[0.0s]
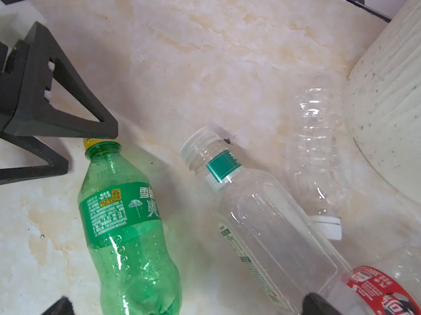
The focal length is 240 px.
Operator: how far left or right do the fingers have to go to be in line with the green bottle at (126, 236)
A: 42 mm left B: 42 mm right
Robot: A: 42 mm left
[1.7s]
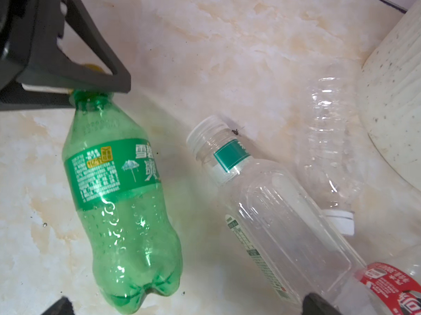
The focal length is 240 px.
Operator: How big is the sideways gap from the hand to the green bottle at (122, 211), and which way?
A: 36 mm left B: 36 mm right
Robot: A: 36 mm left
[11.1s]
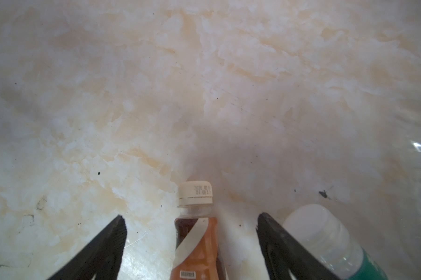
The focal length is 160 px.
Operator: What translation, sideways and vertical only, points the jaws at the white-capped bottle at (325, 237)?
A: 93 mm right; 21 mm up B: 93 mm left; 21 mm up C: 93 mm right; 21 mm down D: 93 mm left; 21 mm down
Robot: C: 93 mm right; 21 mm down
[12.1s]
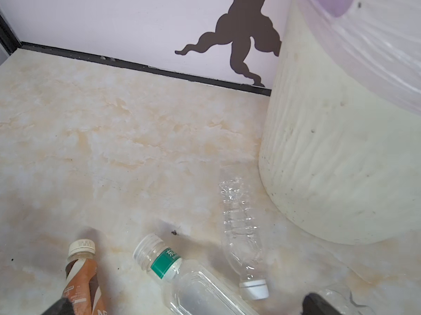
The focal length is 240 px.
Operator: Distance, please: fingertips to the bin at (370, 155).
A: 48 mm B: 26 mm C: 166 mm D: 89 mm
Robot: C: 166 mm
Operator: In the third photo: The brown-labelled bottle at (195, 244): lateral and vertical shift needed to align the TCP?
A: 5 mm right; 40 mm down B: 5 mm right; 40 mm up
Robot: A: 5 mm right; 40 mm down
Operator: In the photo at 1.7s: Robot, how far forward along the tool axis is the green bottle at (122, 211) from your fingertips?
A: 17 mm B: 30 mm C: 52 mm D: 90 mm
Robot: C: 52 mm
